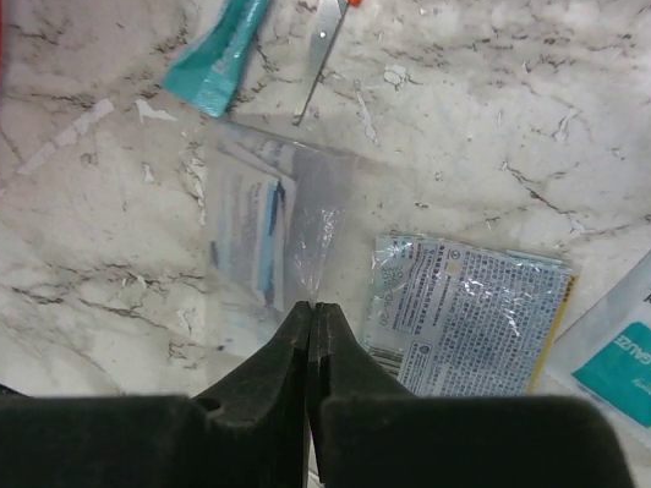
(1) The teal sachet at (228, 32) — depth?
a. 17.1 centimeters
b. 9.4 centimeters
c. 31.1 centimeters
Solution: a
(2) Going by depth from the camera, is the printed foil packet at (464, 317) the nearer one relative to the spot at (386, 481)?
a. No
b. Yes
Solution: a
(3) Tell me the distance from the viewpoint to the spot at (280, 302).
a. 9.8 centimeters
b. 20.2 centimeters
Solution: b
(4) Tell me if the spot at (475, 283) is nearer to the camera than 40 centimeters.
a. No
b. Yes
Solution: b
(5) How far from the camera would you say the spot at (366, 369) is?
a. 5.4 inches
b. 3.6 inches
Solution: b
